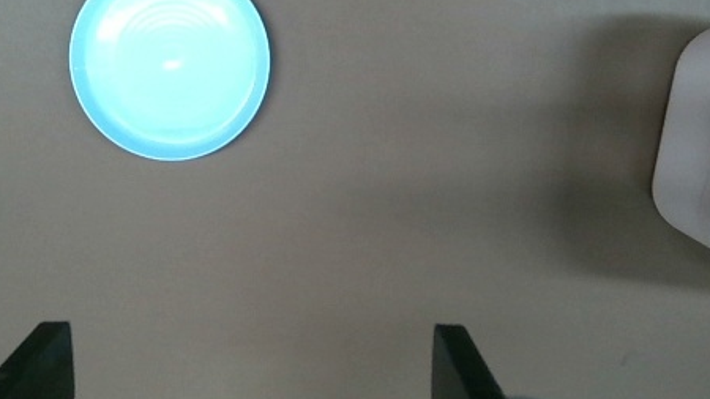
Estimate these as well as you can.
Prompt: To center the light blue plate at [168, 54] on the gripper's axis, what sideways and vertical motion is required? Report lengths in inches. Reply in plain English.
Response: The alignment correction needed for the light blue plate at [168, 54] in the tool frame is 4.2 in left and 3.7 in up.

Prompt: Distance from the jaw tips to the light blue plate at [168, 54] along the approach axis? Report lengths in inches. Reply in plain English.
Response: The along-axis distance from the fingertips to the light blue plate at [168, 54] works out to 16.6 in.

